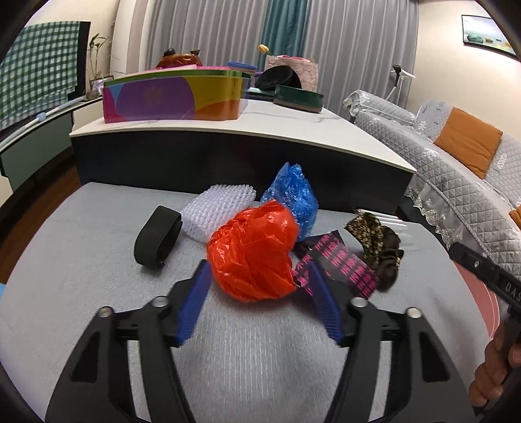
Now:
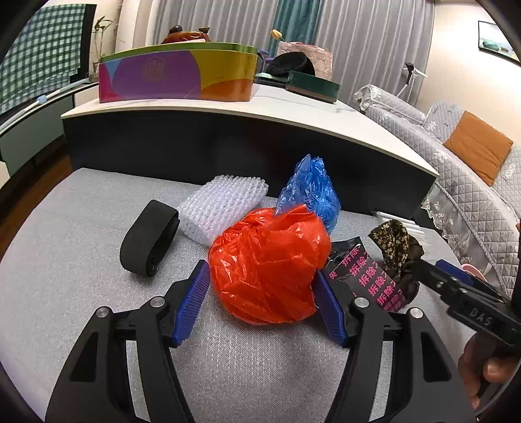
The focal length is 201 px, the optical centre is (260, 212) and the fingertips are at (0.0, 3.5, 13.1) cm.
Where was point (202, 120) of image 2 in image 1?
[197, 138]
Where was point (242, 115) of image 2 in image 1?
[231, 132]
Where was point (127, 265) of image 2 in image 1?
[140, 259]
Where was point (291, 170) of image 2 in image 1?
[276, 177]
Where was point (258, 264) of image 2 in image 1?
[243, 246]
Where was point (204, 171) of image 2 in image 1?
[201, 181]
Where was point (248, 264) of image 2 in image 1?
[237, 249]
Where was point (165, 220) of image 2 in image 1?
[170, 221]
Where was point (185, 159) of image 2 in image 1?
[185, 172]
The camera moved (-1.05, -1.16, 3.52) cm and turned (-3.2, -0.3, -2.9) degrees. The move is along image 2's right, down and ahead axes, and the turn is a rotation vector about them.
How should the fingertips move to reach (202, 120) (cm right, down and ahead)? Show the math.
Match in image 1: (197, 138)
Lens distortion: too large to triangulate
Estimated depth: about 18.7 cm
Right of the camera: about -6.0 cm
Down from the camera: about -9.5 cm
Offset = (right, down, depth) - fingertips = (-6.0, -9.5, 18.7) - (0.0, 3.5, 13.1) = (-6.0, -13.0, 5.6) cm
Would closing now pinch that exact spot? no
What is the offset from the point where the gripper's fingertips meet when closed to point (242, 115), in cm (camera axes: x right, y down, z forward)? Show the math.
Match in image 1: (231, 132)
Lens distortion: small
Without the rotation = (231, 132) rotated by (3.2, 0.3, 2.9) degrees = (236, 117)
Shift in x = 236 - 242 = -6 px, too small to triangulate
Estimated depth: about 18.4 cm
Right of the camera: about -1.8 cm
Down from the camera: about -9.7 cm
Offset = (right, down, depth) - fingertips = (-1.8, -9.7, 18.4) - (0.0, 3.5, 13.1) = (-1.8, -13.2, 5.3) cm
Would closing now pinch that exact spot? no
